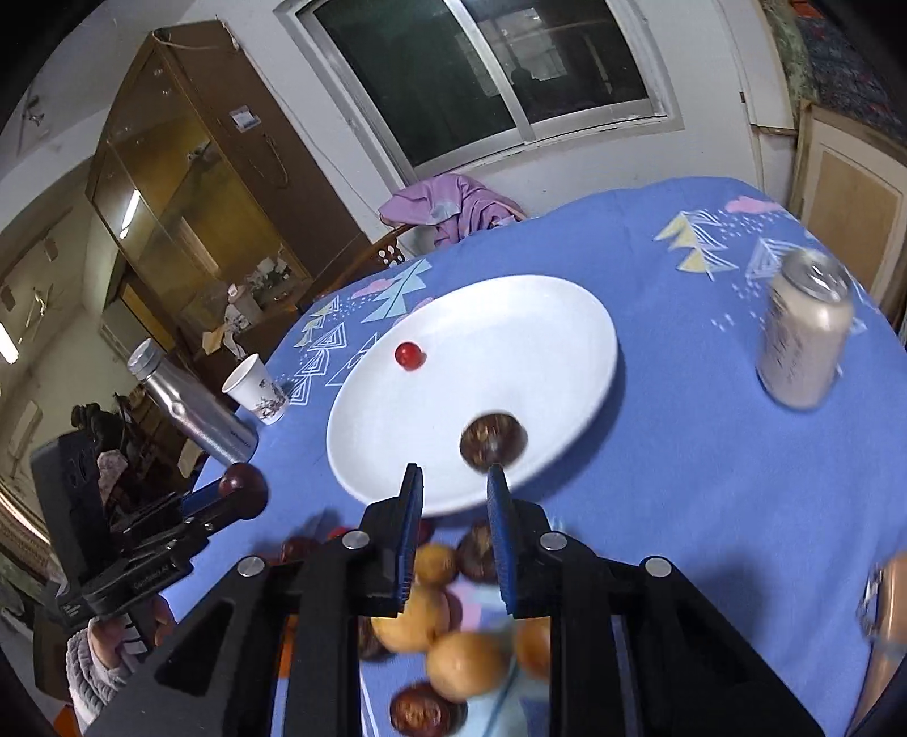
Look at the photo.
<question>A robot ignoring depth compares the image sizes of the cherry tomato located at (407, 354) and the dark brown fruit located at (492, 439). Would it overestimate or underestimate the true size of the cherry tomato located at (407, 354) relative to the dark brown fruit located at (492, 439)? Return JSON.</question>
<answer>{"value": "underestimate"}</answer>
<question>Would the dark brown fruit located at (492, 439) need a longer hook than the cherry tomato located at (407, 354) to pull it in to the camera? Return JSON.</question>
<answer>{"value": "no"}</answer>
